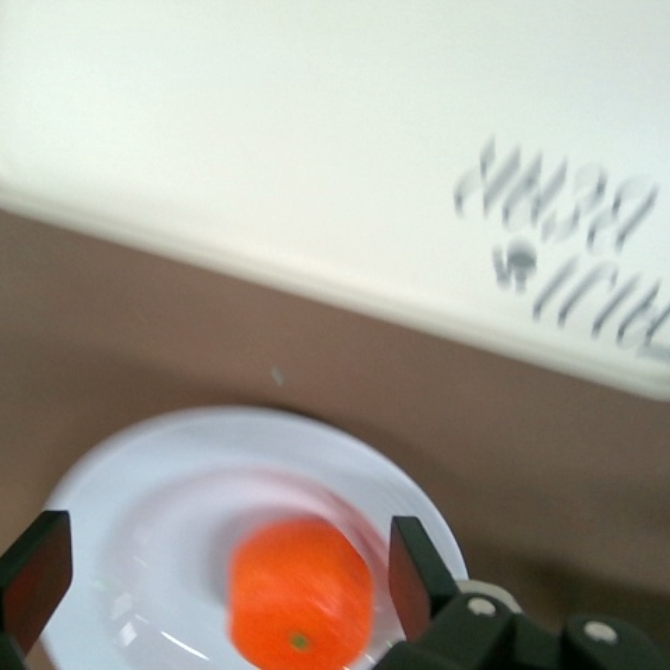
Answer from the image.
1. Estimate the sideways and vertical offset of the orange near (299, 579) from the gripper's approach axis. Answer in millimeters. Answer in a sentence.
Aligning the claw with the orange near (299, 579) in the tool frame takes 26 mm to the right and 53 mm down.
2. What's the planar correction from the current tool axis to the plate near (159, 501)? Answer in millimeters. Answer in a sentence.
The in-plane displacement from the gripper axis to the plate near (159, 501) amounts to 44 mm to the left and 31 mm down.
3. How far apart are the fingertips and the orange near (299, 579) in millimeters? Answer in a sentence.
The fingertips are 96 mm from the orange near (299, 579).
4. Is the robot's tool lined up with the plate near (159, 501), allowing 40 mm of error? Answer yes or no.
No.
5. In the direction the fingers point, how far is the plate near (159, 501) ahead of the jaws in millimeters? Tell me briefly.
About 112 mm, forward only.
